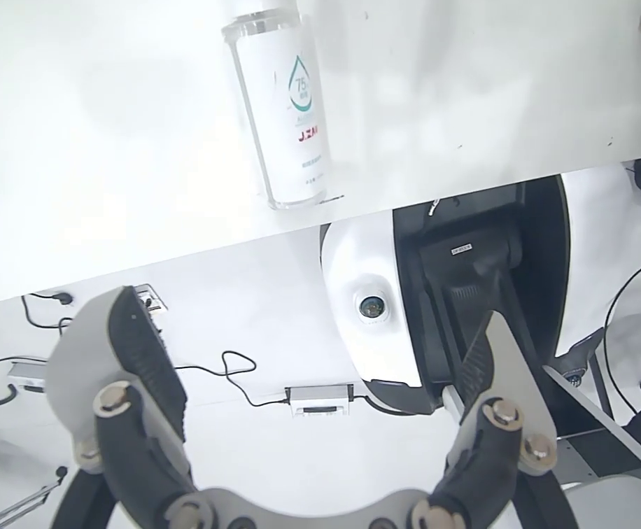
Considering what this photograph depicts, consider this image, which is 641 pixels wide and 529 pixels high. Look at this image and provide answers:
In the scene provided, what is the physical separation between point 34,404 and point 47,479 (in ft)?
2.701

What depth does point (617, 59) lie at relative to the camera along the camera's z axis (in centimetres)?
19.4

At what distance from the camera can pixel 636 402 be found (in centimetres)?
145.9

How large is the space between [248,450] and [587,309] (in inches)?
59.90

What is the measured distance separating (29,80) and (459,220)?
0.674 meters

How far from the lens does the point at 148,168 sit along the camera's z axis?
0.227 m

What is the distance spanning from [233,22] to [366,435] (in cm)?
165.3

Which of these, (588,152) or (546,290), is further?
(546,290)

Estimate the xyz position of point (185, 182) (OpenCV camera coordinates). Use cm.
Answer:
(-9.2, -5.6, 23.3)

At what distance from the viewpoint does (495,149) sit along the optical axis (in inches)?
8.86

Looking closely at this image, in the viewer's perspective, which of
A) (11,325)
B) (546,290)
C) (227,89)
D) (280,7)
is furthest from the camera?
(11,325)

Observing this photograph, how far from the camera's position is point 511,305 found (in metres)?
0.685

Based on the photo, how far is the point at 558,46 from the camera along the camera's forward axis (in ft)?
0.629

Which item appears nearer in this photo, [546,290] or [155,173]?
[155,173]

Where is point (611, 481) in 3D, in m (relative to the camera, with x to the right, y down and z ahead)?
(0.345, 0.252, 0.349)

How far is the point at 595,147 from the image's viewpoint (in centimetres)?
22.4

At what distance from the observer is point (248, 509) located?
0.187 feet

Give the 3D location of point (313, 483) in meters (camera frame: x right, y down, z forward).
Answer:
(-0.040, 1.231, 1.745)

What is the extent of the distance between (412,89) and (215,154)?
0.128 m

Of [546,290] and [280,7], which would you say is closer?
[280,7]

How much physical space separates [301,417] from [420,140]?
1426mm

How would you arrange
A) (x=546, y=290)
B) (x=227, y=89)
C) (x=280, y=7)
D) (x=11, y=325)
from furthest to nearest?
(x=11, y=325) > (x=546, y=290) > (x=227, y=89) > (x=280, y=7)

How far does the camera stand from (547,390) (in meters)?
0.620
